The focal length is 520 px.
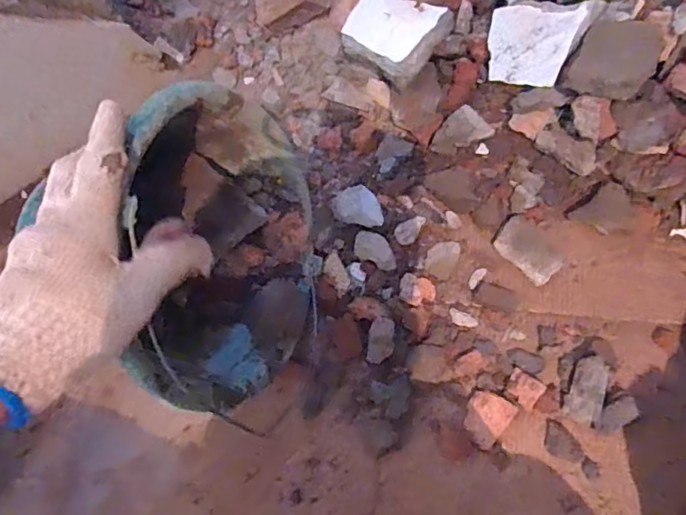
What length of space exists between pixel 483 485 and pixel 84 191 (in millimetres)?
442

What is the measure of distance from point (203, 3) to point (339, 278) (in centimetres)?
39.6

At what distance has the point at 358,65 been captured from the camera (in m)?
0.628

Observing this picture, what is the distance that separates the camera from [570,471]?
512mm

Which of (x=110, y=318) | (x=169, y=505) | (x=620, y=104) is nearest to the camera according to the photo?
(x=110, y=318)

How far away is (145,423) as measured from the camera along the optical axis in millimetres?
560

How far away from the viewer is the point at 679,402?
50.8 centimetres

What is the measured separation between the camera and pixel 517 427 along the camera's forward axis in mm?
526

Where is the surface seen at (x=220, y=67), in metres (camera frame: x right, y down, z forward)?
(-0.151, -0.237, 0.662)

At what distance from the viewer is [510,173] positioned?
58.7 centimetres

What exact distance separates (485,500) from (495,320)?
17.9cm

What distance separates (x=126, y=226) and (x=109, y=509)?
1.131ft

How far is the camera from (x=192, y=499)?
21.23 inches

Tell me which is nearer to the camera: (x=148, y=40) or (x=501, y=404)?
(x=501, y=404)

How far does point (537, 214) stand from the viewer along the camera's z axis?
22.81 inches

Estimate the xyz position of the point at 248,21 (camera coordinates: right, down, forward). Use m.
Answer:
(-0.116, -0.297, 0.662)

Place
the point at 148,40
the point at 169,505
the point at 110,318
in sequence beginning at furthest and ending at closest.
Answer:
the point at 148,40, the point at 169,505, the point at 110,318

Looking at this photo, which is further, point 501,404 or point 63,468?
point 63,468

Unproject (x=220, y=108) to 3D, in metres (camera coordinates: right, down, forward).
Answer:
(-0.105, -0.132, 0.467)

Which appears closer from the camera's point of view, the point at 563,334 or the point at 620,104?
the point at 620,104

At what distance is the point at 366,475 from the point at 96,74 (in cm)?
51.1

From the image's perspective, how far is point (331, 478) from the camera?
1.748ft

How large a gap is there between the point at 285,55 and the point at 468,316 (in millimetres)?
388
